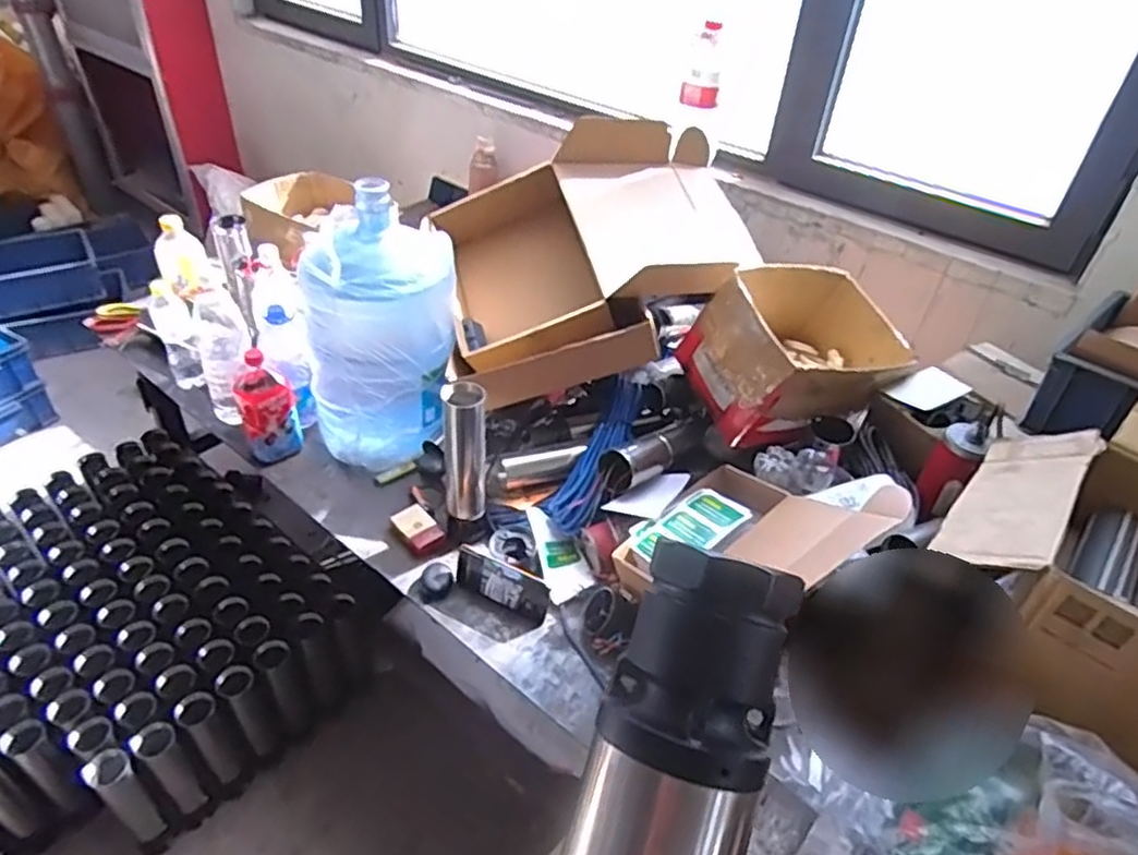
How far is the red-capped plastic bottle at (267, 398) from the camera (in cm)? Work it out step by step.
Edge pixels: (251, 347), (281, 460)
Physical span: about 21.3 cm
Span in pixels = sqrt((281 - 251)^2 + (460 - 347)^2) = 117 px
Focal length: about 730 px
Depth = focal length * physical span / span in pixels = 730 * 21.3 / 117 = 132.9 cm
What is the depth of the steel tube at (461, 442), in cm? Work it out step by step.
Edge pixels: (463, 380), (465, 522)
Physical span: about 22.7 cm
Span in pixels = sqrt((465 - 463)^2 + (522 - 380)^2) = 142 px
Depth = focal length * physical span / span in pixels = 730 * 22.7 / 142 = 116.7 cm
